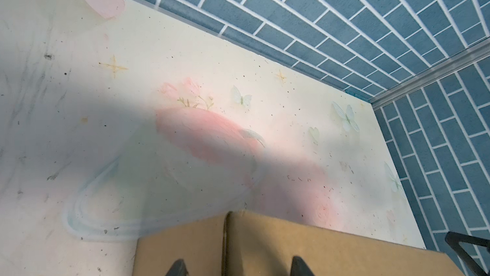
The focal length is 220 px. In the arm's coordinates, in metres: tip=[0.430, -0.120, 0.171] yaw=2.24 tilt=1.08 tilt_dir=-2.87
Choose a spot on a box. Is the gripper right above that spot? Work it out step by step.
Box: pixel (321, 265)
Spot straight below the gripper: (233, 268)
Offset right in the image ≈ 0.048 m
Offset up in the image ≈ 0.000 m
Image right, in the arm's axes = (cos(yaw), sin(yaw)) = (cos(2.24), sin(2.24)) = (-0.620, 0.784)
Image up, in the arm's axes = (-sin(yaw), cos(yaw)) = (-0.784, -0.620)
Move = offset right · image right + offset up · image up = 0.048 · (-0.620, 0.784) + 0.000 · (-0.784, -0.620) = (-0.030, 0.038) m
Target = tip + move = (0.430, -0.120) + (-0.030, 0.038) = (0.400, -0.082) m
Distance to move = √((-0.030)² + 0.038²) = 0.048 m
Lined up (within 0.02 m)? 0.048 ≥ 0.02, so no
